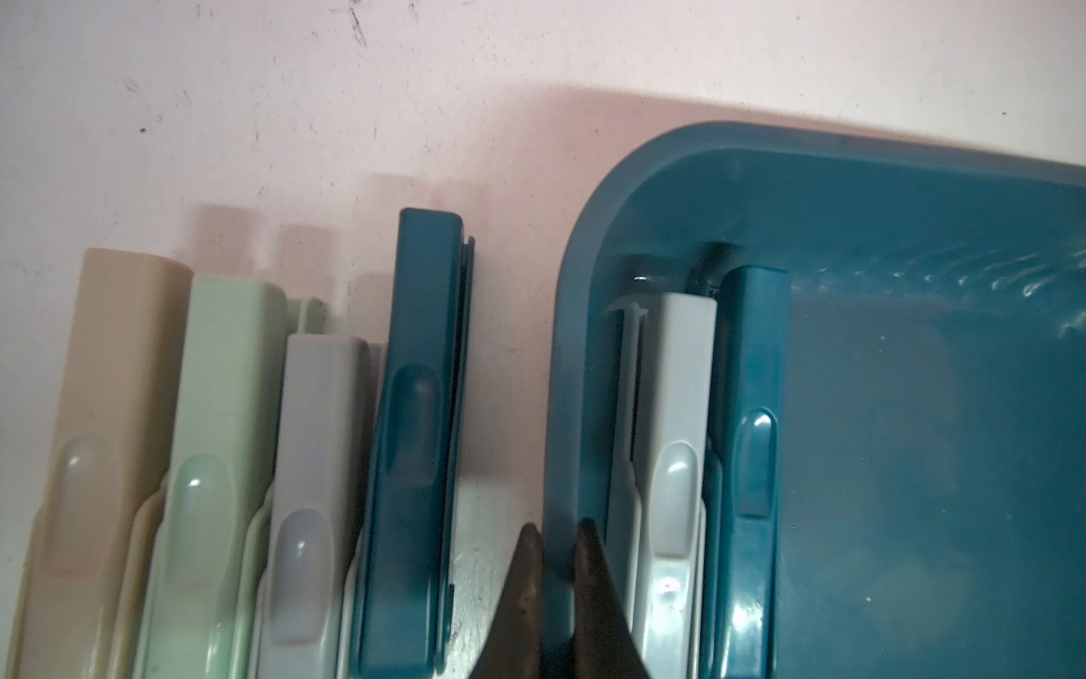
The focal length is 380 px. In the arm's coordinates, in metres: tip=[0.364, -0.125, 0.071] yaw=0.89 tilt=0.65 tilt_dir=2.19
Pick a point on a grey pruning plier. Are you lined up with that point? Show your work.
Grey pruning plier: at (676, 447)
Where the gripper would land if lowered straight down: (514, 493)
Gap right in the picture ≈ 0.052 m
Gap up in the picture ≈ 0.019 m
Picture right, in the arm's axes = (cos(yaw), sin(yaw)) = (cos(0.89), sin(0.89)) = (0.629, 0.777)
Picture up, in the arm's axes = (-sin(yaw), cos(yaw)) = (-0.777, 0.629)
Move = gap right × picture right + gap up × picture up = 0.052 × (0.629, 0.777) + 0.019 × (-0.777, 0.629) = (0.018, 0.052) m
Target = tip + move = (0.364, -0.125) + (0.018, 0.052) = (0.382, -0.073) m
Distance to move = √(0.018² + 0.052²) = 0.055 m
Lined up (within 0.02 m)? 0.055 ≥ 0.02, so no
